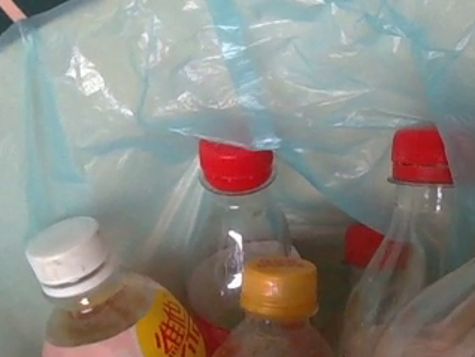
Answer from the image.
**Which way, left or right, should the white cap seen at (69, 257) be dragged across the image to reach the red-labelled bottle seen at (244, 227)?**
Right

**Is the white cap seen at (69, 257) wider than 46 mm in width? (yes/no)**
No

